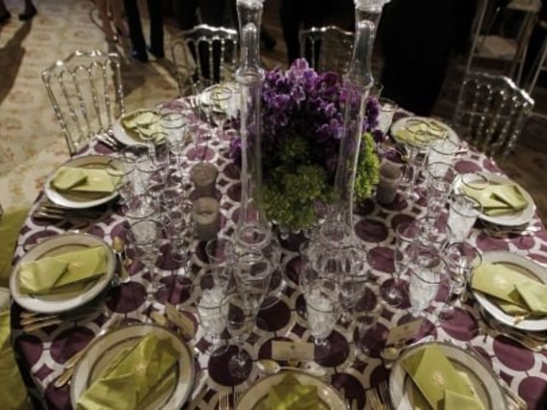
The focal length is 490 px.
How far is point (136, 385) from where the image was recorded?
1065mm

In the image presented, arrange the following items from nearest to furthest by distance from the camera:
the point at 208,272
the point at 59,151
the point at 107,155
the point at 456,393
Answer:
the point at 456,393, the point at 208,272, the point at 107,155, the point at 59,151

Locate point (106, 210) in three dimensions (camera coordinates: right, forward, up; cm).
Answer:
(-52, 156, -2)

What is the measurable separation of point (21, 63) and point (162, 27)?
3.96 feet

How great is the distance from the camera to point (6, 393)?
1.38 meters

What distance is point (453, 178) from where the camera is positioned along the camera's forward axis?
171cm

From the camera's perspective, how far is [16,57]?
13.9 ft

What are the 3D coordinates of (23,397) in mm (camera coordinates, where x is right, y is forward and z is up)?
(-686, 1378, -528)

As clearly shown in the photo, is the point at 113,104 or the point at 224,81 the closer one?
the point at 224,81

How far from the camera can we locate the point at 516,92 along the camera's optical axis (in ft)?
6.79

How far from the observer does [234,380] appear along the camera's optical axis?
1.10 metres

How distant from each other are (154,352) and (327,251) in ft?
1.63

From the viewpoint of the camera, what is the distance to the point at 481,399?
107 cm

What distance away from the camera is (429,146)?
168 cm

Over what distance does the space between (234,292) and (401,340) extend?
42 cm

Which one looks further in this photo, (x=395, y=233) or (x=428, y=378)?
(x=395, y=233)

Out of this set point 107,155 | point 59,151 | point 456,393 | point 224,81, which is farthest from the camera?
point 59,151

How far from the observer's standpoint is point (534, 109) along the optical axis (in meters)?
3.71

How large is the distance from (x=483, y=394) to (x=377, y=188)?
2.33 feet

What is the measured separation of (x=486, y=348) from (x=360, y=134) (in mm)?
610

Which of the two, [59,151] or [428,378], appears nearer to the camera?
[428,378]

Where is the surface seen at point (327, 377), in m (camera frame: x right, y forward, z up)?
(0.12, 1.11, -0.39)

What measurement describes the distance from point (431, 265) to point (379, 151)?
1.36 feet
